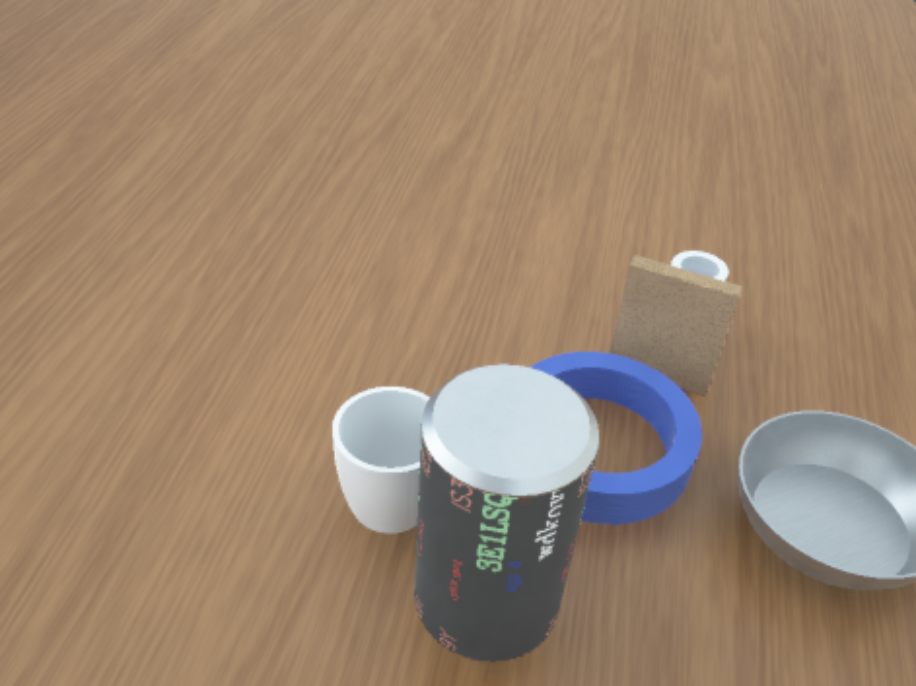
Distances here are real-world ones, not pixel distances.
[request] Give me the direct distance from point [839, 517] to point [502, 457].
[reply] 22.6 cm
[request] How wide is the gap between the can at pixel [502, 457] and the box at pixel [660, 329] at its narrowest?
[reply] 14.7 cm
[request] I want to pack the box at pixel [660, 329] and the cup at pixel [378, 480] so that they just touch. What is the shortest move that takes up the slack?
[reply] 13.7 cm
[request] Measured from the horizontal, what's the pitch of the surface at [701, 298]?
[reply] 89°
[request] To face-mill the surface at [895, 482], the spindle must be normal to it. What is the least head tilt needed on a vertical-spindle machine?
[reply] 57°
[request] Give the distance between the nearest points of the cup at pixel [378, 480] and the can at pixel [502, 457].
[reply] 1.2 cm
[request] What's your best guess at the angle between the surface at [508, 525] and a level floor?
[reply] 90°
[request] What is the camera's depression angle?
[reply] 42°
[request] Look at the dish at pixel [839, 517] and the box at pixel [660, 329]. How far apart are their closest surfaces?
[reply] 4.9 cm
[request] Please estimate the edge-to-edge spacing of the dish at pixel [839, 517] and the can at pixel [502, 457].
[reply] 9.4 cm
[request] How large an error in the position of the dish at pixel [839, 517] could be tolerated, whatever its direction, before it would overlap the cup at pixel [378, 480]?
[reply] 14.1 cm
